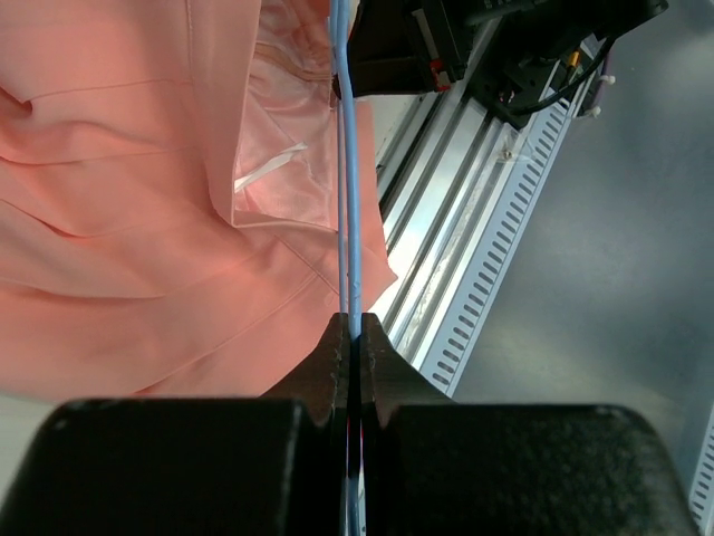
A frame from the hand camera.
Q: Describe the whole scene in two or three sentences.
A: A dark two-fingered gripper at the bottom of the view is closed around a thin strip-like item that runs up the middle of the photo. Behind it on the left is a piece of fabric with folds and seams, lying on a pale surface. On the right are metal rails, a slotted strip, black equipment with cables, and a plain floor.
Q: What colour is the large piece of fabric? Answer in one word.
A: Pink
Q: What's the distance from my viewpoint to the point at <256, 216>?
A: 28.3 cm.
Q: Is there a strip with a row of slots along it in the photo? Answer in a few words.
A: Yes, on the right.
